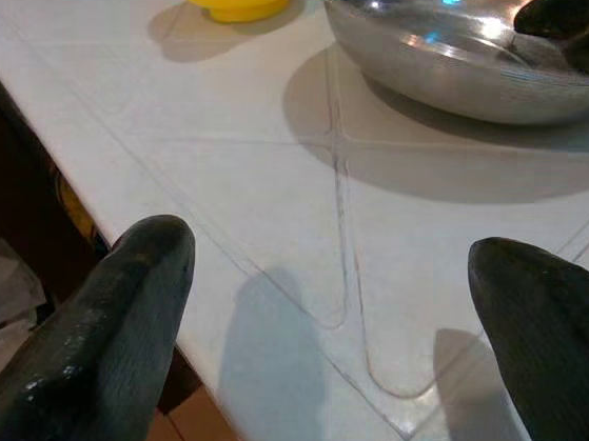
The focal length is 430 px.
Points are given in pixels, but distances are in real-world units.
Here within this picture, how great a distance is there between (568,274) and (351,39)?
143mm

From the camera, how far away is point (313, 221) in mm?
162

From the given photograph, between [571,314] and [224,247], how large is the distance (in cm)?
11.3

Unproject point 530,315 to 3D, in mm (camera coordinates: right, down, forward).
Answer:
(42, 17, 76)

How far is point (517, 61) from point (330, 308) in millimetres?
188

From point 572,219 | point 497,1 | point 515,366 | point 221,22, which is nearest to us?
point 515,366

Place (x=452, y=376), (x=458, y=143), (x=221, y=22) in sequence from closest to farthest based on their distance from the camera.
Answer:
(x=452, y=376)
(x=458, y=143)
(x=221, y=22)

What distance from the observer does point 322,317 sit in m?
0.13

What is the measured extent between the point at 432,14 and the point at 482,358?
21.8 centimetres

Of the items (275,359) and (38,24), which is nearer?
(275,359)

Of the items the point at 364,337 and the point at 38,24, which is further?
the point at 38,24

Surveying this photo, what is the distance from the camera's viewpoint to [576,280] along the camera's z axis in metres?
0.07

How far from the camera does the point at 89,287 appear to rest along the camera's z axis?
0.07 metres

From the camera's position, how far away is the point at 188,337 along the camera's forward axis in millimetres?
132

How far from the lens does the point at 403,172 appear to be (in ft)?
0.59

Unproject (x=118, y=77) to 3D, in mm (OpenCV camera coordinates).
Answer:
(-106, -86, 258)

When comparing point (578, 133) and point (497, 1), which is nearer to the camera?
point (578, 133)

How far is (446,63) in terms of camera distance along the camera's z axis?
0.15 m

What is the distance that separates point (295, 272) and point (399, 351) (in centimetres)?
4.3

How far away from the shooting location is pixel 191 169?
19.0 cm

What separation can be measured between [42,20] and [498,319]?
1.275ft

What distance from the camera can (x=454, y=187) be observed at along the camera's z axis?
171mm

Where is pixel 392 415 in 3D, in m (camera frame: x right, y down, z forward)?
(0.025, 0.051, 0.110)
